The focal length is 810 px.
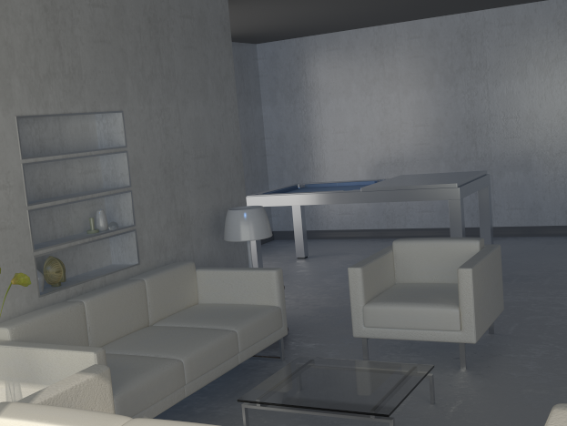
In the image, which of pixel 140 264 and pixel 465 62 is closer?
pixel 140 264

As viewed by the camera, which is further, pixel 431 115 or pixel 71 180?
pixel 431 115

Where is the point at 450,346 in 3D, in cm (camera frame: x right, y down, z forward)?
(106, 85, 519)

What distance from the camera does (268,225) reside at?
5.71 meters

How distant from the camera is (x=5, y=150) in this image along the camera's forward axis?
414 cm

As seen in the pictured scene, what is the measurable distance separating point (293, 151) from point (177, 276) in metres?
5.27

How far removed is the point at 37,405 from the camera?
2.62 m

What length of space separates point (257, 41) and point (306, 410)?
678 cm

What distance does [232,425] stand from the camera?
4100 millimetres

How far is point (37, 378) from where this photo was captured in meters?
3.65

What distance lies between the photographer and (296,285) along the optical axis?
7477 millimetres

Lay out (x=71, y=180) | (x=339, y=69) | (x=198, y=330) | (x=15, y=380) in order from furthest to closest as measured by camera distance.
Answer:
(x=339, y=69), (x=71, y=180), (x=198, y=330), (x=15, y=380)

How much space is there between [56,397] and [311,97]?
24.3ft

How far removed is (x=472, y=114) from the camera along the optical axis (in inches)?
361

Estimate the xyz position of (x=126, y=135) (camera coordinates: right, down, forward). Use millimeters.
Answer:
(-997, -493, 5067)

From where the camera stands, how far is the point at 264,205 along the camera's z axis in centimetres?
774

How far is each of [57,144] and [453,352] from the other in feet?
8.99

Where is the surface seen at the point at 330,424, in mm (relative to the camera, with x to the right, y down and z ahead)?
(234, 1052, 4018)

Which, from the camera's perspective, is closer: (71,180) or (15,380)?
(15,380)

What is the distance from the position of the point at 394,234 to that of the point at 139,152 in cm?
513

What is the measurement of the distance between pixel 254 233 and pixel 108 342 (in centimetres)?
148

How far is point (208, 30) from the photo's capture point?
6.01 metres

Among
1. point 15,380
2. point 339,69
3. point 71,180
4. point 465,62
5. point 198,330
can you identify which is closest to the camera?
point 15,380
